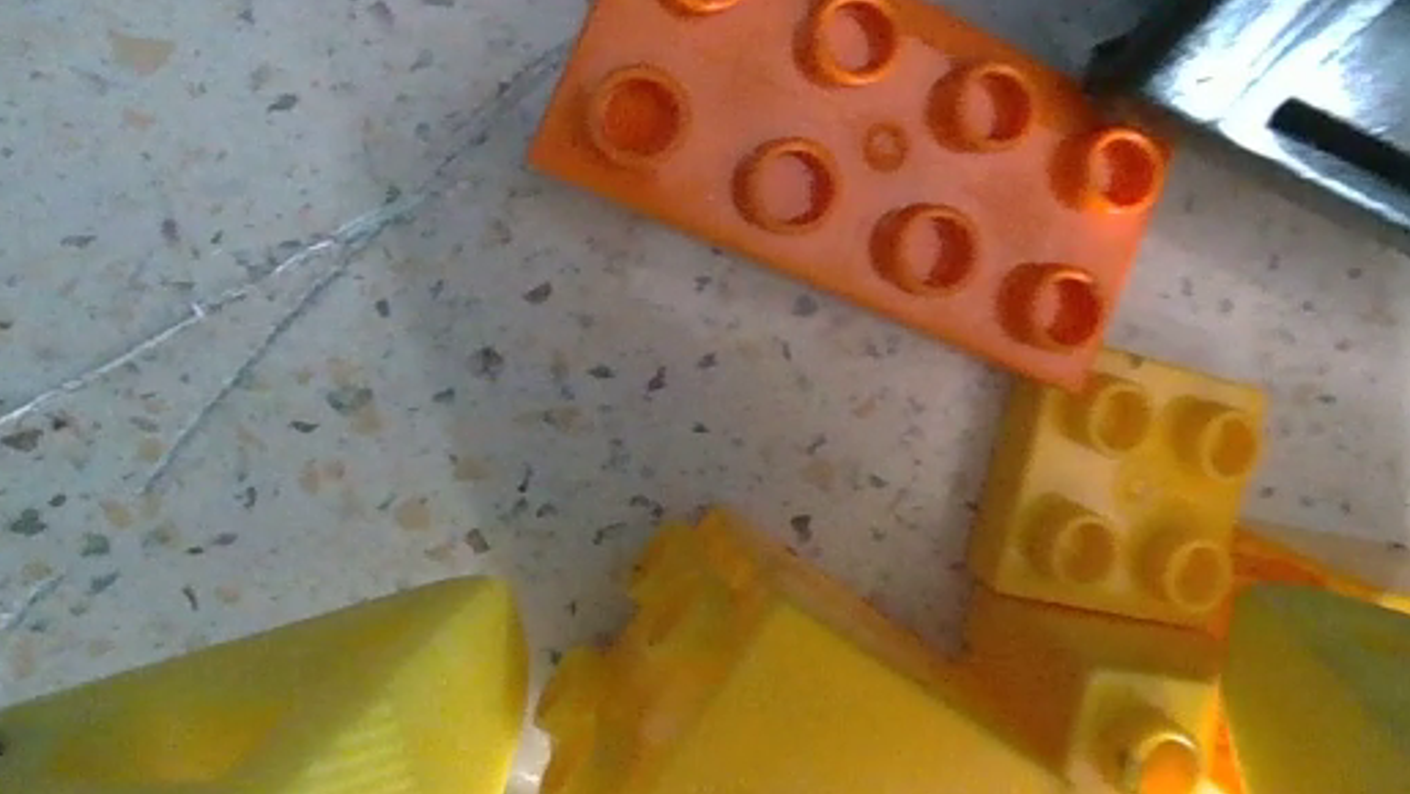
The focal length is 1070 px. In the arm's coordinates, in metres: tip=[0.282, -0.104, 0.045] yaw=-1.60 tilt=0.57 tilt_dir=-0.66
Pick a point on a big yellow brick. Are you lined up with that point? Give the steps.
Big yellow brick: at (803, 767)
Spot straight below the gripper: (856, 620)
Error right in the picture ≈ -0.006 m
Error up in the picture ≈ -0.012 m
Picture right, in the arm's axes = (cos(yaw), sin(yaw)) = (cos(-1.60), sin(-1.60)) = (-0.029, -1.000)
Picture up, in the arm's axes = (-sin(yaw), cos(yaw)) = (1.000, -0.029)
Move = error right × picture right + error up × picture up = -0.006 × (-0.029, -1.000) + (-0.012) × (1.000, -0.029) = (-0.012, 0.006) m
New position = tip + move = (0.282, -0.104) + (-0.012, 0.006) = (0.270, -0.098) m
Length of the move = √((-0.012)² + 0.006²) = 0.013 m
Lined up (within 0.02 m)? 0.013 < 0.02, so yes
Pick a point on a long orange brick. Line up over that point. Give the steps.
Long orange brick: at (852, 138)
Spot straight below the gripper: (856, 620)
Error right in the picture ≈ 0.003 m
Error up in the picture ≈ 0.045 m
Picture right, in the arm's axes = (cos(yaw), sin(yaw)) = (cos(-1.60), sin(-1.60)) = (-0.029, -1.000)
Picture up, in the arm's axes = (-sin(yaw), cos(yaw)) = (1.000, -0.029)
Move = error right × picture right + error up × picture up = 0.003 × (-0.029, -1.000) + 0.045 × (1.000, -0.029) = (0.045, -0.004) m
New position = tip + move = (0.282, -0.104) + (0.045, -0.004) = (0.327, -0.108) m
Length of the move = √(0.045² + (-0.004)²) = 0.045 m
Lined up before moving (within 0.02 m)? 0.045 ≥ 0.02, so no
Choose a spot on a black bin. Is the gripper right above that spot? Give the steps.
Black bin: at (1405, 56)
Spot straight below the gripper: (856, 620)
Error right in the picture ≈ 0.051 m
Error up in the picture ≈ 0.053 m
Picture right, in the arm's axes = (cos(yaw), sin(yaw)) = (cos(-1.60), sin(-1.60)) = (-0.029, -1.000)
Picture up, in the arm's axes = (-sin(yaw), cos(yaw)) = (1.000, -0.029)
Move = error right × picture right + error up × picture up = 0.051 × (-0.029, -1.000) + 0.053 × (1.000, -0.029) = (0.052, -0.053) m
New position = tip + move = (0.282, -0.104) + (0.052, -0.053) = (0.334, -0.157) m
Length of the move = √(0.052² + (-0.053)²) = 0.074 m
Lined up (within 0.02 m)? 0.074 ≥ 0.02, so no
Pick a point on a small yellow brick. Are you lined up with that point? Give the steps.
Small yellow brick: at (1118, 488)
Spot straight below the gripper: (856, 620)
Error right in the picture ≈ 0.040 m
Error up in the picture ≈ 0.004 m
Picture right, in the arm's axes = (cos(yaw), sin(yaw)) = (cos(-1.60), sin(-1.60)) = (-0.029, -1.000)
Picture up, in the arm's axes = (-sin(yaw), cos(yaw)) = (1.000, -0.029)
Move = error right × picture right + error up × picture up = 0.040 × (-0.029, -1.000) + 0.004 × (1.000, -0.029) = (0.003, -0.040) m
New position = tip + move = (0.282, -0.104) + (0.003, -0.040) = (0.285, -0.144) m
Length of the move = √(0.003² + (-0.040)²) = 0.040 m
Lined up (within 0.02 m)? 0.040 ≥ 0.02, so no
